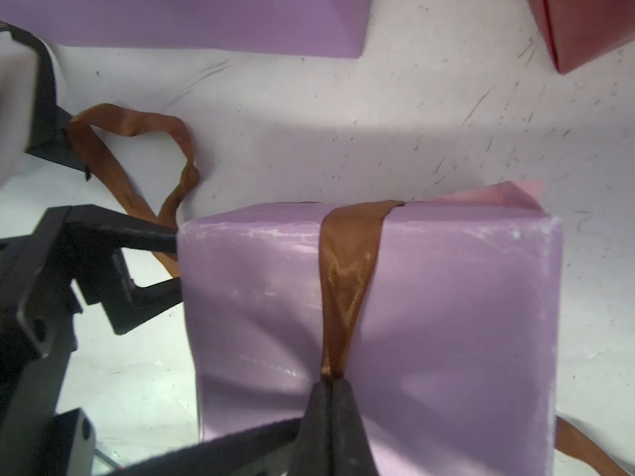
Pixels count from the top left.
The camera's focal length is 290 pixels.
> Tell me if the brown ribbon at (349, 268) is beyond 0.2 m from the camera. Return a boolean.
False
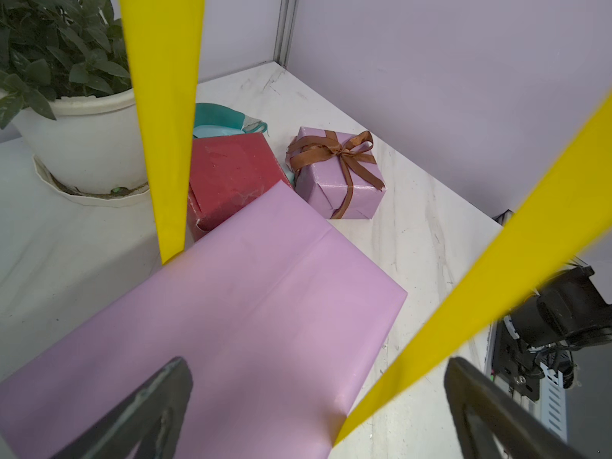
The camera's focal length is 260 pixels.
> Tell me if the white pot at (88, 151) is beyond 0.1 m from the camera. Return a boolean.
True
